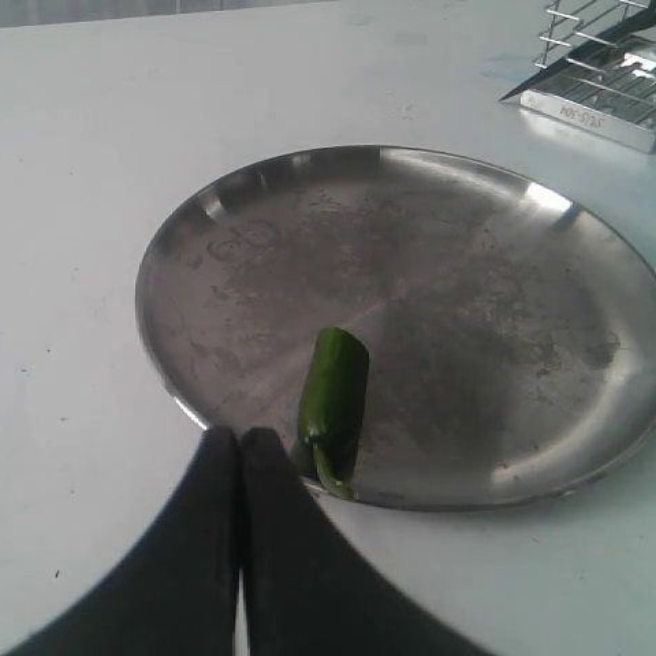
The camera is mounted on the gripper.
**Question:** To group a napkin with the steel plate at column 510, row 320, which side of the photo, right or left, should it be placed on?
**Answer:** right

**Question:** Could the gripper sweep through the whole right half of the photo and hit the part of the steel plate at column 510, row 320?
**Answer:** yes

